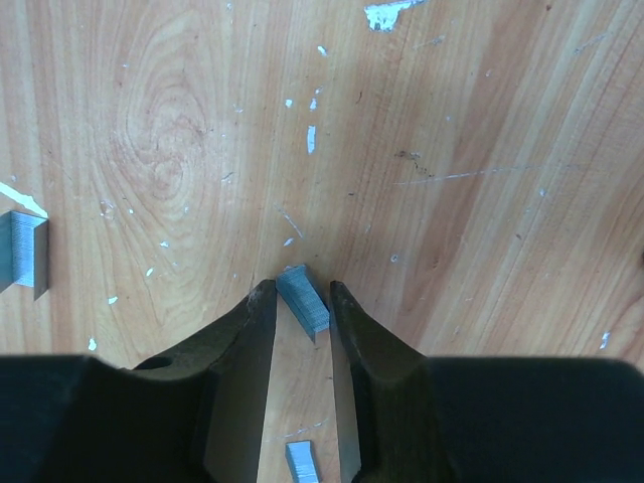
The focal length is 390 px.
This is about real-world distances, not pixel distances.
If I drew a straight line from the spot at (x=341, y=259) to the spot at (x=292, y=185), how long would it be?
0.034m
Is the spot at (x=85, y=163) less than 0.08m from the camera? Return a boolean.
False
I'd like the distance from the camera to the spot at (x=341, y=259).
0.148m
Which is closer to where the photo was taken from, the spot at (x=465, y=461) or the spot at (x=83, y=312)?
The spot at (x=465, y=461)
I'd like the distance from the camera to the spot at (x=199, y=370).
0.068m
